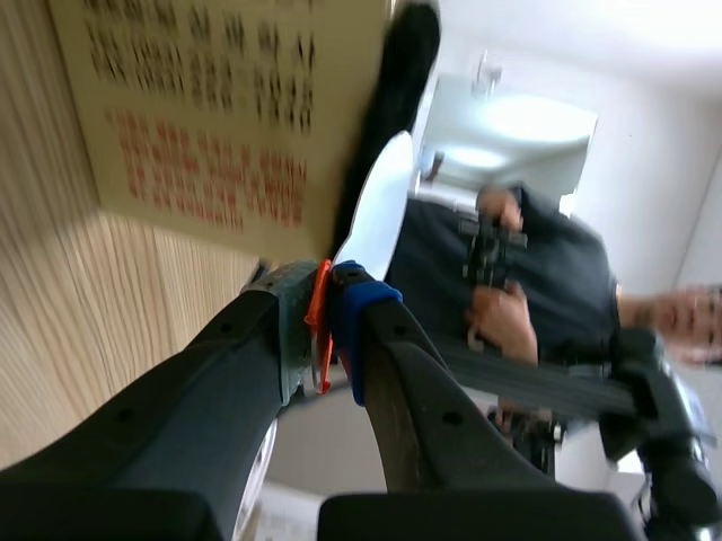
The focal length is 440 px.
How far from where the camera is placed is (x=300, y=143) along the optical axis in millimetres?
138

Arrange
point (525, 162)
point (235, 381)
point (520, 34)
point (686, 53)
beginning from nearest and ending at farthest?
point (235, 381)
point (686, 53)
point (520, 34)
point (525, 162)

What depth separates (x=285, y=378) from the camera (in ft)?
0.329

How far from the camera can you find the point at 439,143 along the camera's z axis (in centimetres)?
282.6

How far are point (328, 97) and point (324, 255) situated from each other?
0.057 meters

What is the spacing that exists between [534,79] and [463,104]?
1.329 feet

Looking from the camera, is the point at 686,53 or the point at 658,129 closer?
the point at 686,53

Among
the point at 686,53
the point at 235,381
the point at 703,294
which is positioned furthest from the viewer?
the point at 686,53

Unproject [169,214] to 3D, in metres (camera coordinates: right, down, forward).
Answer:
(-0.077, -0.021, 0.170)

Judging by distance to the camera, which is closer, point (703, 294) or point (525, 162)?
point (703, 294)

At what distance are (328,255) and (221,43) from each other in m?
0.075

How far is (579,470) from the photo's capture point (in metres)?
2.436

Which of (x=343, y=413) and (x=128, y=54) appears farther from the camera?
(x=343, y=413)

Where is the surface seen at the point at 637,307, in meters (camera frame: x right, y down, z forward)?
(0.599, 0.087, 0.971)

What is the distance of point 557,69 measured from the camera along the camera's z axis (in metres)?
2.394

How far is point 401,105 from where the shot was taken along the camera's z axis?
125 mm

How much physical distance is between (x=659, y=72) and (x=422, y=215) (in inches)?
79.39

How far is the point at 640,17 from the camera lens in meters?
1.820

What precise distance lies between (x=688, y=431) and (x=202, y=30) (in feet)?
2.897

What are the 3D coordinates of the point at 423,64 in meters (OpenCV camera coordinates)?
(0.016, -0.057, 0.124)

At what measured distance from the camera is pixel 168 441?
0.061 m

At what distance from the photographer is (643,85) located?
2347 millimetres

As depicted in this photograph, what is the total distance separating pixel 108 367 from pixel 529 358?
0.723 metres
